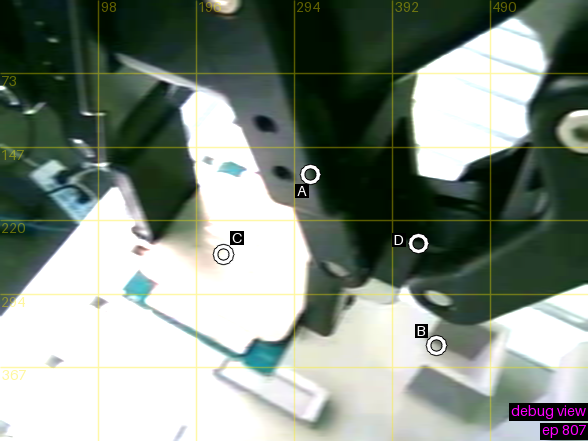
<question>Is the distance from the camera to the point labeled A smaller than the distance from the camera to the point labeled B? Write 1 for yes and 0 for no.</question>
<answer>1</answer>
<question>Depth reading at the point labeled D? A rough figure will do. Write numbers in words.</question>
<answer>Ten centimetres</answer>
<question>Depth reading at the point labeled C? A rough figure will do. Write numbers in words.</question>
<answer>Fourteen centimetres</answer>
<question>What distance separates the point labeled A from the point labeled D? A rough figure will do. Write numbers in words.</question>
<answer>Three centimetres</answer>
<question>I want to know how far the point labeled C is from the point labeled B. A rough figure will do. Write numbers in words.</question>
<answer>Nineteen centimetres</answer>
